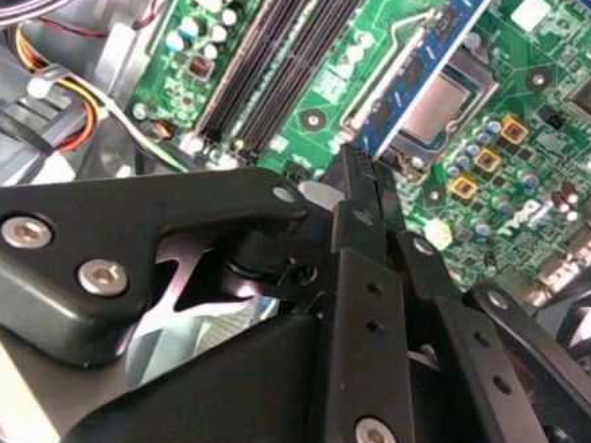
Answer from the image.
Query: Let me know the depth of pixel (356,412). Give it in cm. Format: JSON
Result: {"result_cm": 6.8}
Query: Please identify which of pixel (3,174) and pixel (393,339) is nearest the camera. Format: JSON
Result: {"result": "pixel (393,339)"}
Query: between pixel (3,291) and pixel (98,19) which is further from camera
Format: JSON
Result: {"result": "pixel (98,19)"}
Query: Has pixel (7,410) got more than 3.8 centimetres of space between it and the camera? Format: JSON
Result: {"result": true}
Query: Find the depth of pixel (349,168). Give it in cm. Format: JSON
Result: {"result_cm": 15.4}
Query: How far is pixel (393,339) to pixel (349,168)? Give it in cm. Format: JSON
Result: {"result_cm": 7.6}
